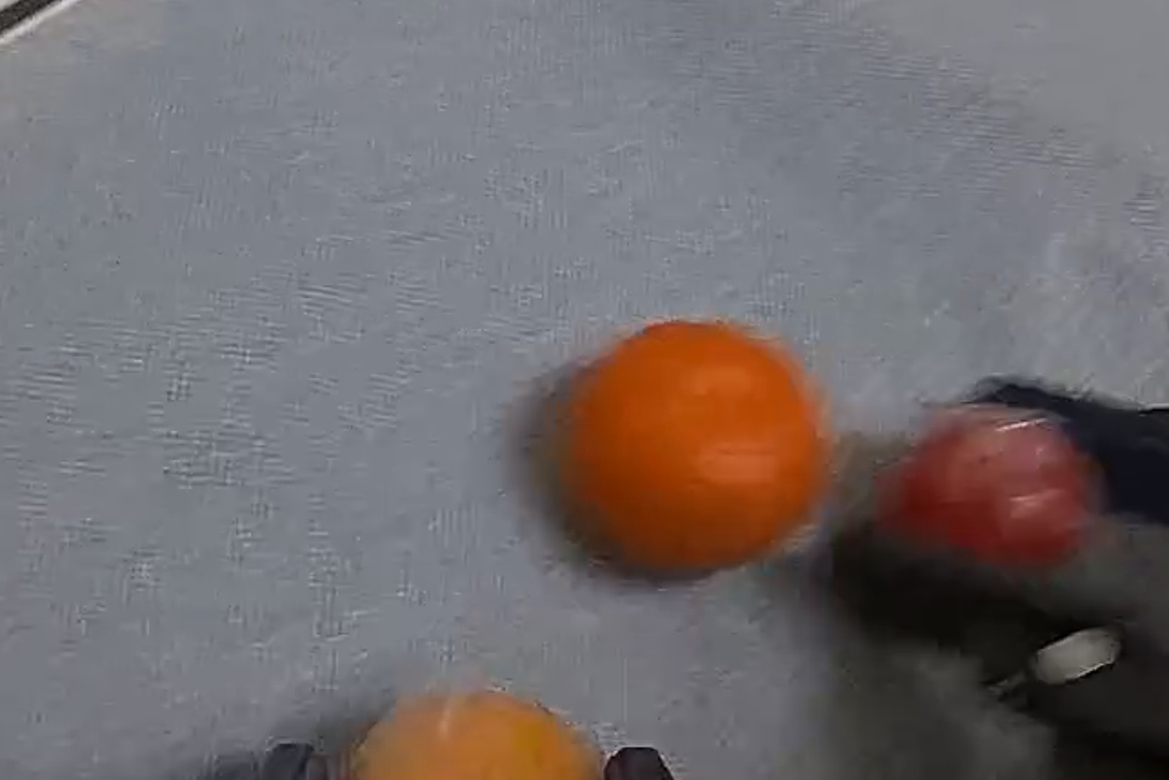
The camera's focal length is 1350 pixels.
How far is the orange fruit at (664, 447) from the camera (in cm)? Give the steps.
Real size ≈ 3.7 cm
Edges: (559, 447), (828, 447)
Size in the image = 828 - 559 = 269 px
Distance = focal length * real size / size in the image = 1350 * 3.7 / 269 = 18.6 cm
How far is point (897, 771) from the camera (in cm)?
17.7
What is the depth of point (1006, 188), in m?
0.228
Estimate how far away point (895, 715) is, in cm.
18.1
